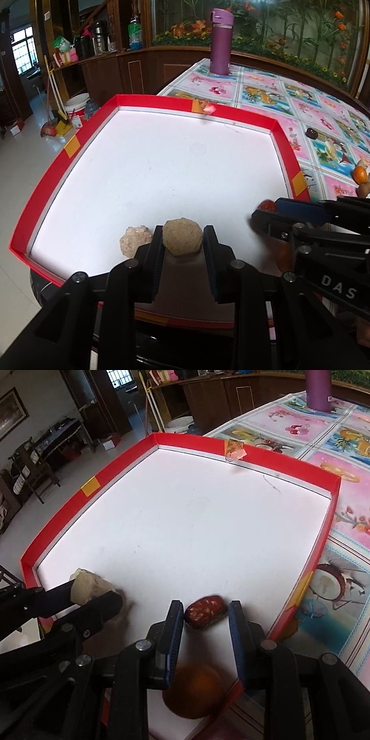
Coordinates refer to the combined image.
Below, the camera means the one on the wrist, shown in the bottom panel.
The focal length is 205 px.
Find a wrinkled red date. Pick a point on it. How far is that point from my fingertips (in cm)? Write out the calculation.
Where the fingertips would meet: pixel (207, 609), depth ≈ 12.9 cm
Wrinkled red date: pixel (206, 614), depth ≈ 12.0 cm
Ahead = object depth - fingertip depth = 12.0 - 12.9 = -0.9 cm
Right of the fingertips ≈ -0.1 cm
Down from the fingertips ≈ 0.0 cm
Distance = √(ahead² + right² + down²) = √((-0.9)² + (-0.1)² + 0.0²) = 0.9 cm
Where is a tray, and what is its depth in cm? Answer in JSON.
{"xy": [321, 540], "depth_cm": 12.7}
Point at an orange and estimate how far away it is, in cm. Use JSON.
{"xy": [193, 690], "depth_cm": 8.2}
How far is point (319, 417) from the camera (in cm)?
29.5
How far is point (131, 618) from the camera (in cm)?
14.1
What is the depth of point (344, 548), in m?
0.142
